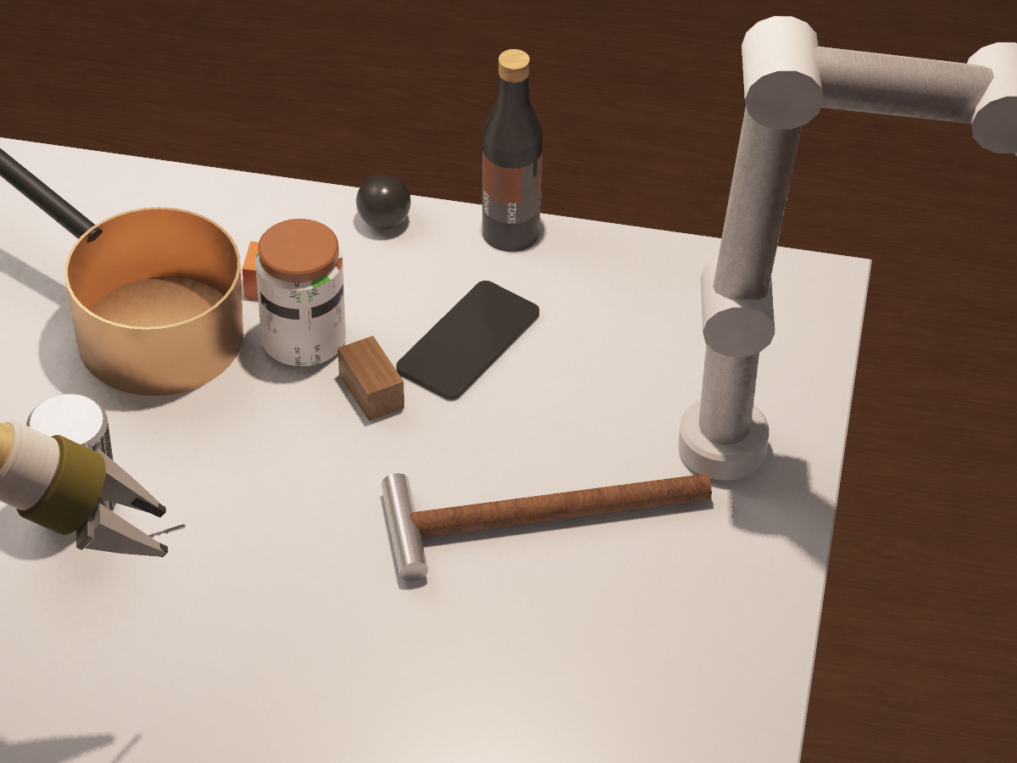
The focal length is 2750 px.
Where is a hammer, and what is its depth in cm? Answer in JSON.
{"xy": [519, 511], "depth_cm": 254.8}
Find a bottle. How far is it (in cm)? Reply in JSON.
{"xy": [512, 160], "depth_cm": 272.9}
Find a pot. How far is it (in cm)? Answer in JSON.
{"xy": [147, 292], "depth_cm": 276.7}
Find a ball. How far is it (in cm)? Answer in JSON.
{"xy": [383, 201], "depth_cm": 279.9}
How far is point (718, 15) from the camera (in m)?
4.57
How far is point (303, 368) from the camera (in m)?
2.70
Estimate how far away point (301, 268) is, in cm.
261.2
